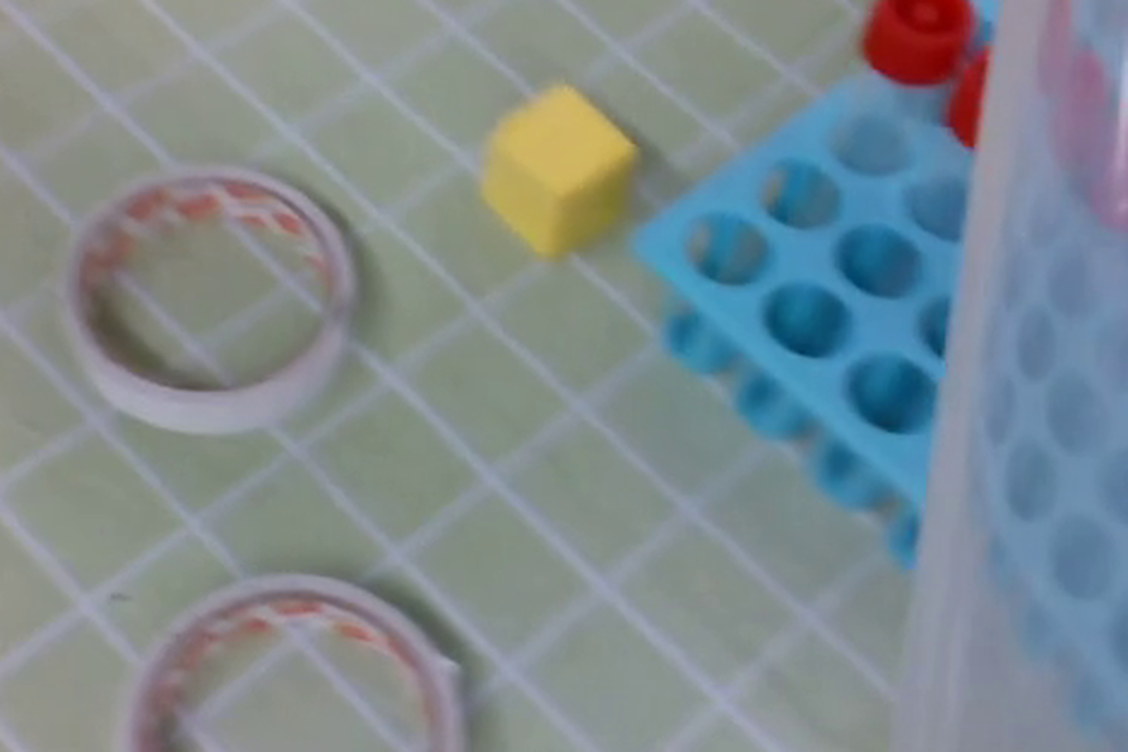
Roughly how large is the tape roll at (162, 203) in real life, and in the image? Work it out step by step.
Real span ~ 8.9 cm
Edges: (69, 269), (348, 331)
Span in the image = sqrt((348 - 69)**2 + (331 - 269)**2) = 286 px
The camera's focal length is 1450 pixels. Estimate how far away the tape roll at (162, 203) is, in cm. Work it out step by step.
Distance from the camera = focal length * real span / span in the image = 1450 * 8.9 / 286 = 45.1 cm
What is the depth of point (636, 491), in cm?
45.2
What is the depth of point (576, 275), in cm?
48.3
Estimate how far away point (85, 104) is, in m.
0.50
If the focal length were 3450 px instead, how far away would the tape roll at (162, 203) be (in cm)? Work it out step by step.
Distance from the camera = focal length * real span / span in the image = 3450 * 8.9 / 286 = 107.4 cm
